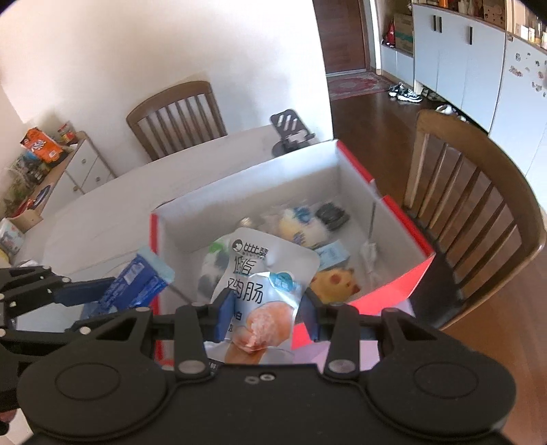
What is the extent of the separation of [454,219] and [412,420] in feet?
2.155

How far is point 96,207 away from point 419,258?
62.0cm

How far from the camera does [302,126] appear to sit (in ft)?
1.454

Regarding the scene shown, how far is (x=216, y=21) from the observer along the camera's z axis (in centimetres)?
74.9

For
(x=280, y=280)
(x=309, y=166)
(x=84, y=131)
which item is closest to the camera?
(x=280, y=280)

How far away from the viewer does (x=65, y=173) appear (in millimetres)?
776

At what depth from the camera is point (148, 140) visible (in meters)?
1.043

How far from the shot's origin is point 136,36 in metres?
0.683

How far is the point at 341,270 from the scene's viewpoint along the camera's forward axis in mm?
262

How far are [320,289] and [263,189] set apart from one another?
157 millimetres

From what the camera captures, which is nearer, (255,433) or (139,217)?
(255,433)

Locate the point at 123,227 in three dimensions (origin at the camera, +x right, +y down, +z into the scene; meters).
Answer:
(-0.288, -0.012, 0.431)

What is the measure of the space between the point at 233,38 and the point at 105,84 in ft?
1.925

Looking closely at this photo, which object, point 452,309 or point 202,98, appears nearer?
point 452,309

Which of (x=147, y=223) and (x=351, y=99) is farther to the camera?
(x=351, y=99)

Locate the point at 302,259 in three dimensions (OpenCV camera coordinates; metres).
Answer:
(0.015, 0.013, 0.133)

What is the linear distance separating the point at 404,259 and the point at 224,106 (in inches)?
43.47

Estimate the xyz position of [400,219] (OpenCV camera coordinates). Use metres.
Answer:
(0.125, -0.014, 0.227)

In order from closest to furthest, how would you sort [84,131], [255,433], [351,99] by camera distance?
[255,433]
[84,131]
[351,99]

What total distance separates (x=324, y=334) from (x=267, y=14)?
3.803 ft

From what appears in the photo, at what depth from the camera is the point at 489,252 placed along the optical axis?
40.2cm

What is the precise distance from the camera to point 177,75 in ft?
2.932

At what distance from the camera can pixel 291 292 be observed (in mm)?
122
